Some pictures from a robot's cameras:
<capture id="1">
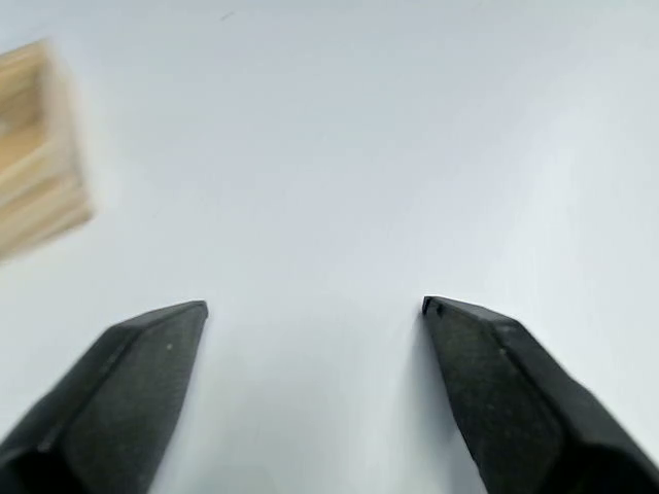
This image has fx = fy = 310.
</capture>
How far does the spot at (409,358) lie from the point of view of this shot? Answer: 9.6 centimeters.
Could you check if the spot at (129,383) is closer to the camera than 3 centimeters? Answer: nope
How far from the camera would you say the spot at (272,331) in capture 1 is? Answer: Roughly 10.2 centimeters from the viewpoint.
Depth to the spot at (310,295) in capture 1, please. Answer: 10.7 centimeters or so.
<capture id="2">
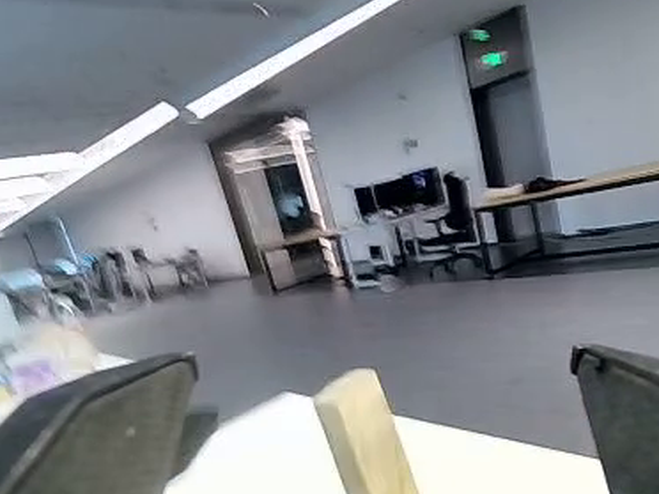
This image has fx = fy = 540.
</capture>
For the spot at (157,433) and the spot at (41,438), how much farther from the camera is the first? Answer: 2.2 centimeters.
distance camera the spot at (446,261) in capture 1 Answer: Maybe 11.0 centimeters.
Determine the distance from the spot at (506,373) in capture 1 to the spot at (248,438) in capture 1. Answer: About 6.9 centimeters apart.
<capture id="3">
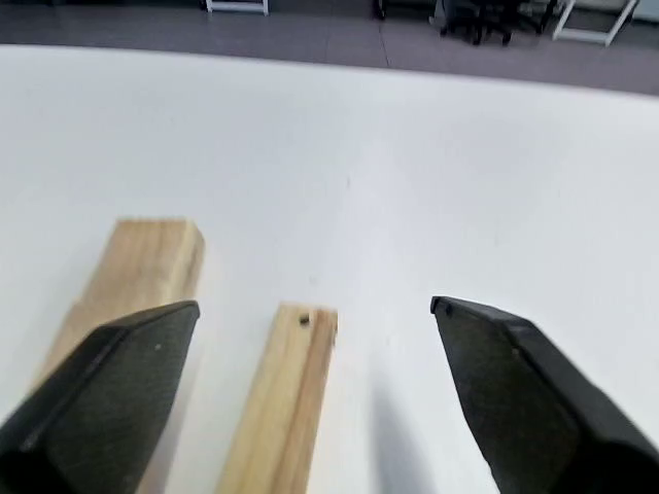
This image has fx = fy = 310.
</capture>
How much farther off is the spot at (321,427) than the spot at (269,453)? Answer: The spot at (321,427) sits 2.3 centimeters further back.
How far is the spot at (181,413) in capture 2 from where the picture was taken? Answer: About 9.7 centimeters.
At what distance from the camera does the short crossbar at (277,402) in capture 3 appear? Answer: It's roughly 10.8 centimeters from the lens.
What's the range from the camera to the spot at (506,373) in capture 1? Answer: Roughly 6.1 centimeters.
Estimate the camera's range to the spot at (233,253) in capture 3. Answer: Roughly 17.5 centimeters.
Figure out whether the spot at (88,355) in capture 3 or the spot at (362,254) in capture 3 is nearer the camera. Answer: The spot at (88,355) in capture 3, it seems.
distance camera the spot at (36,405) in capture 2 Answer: Depth: 7.4 centimeters.
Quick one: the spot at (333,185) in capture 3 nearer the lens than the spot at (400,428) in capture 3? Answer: nope
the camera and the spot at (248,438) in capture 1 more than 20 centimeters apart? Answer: nope
